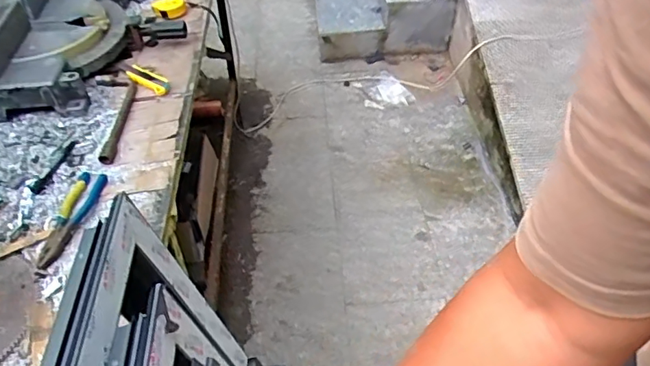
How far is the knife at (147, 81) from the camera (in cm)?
115.5
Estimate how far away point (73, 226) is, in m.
0.88
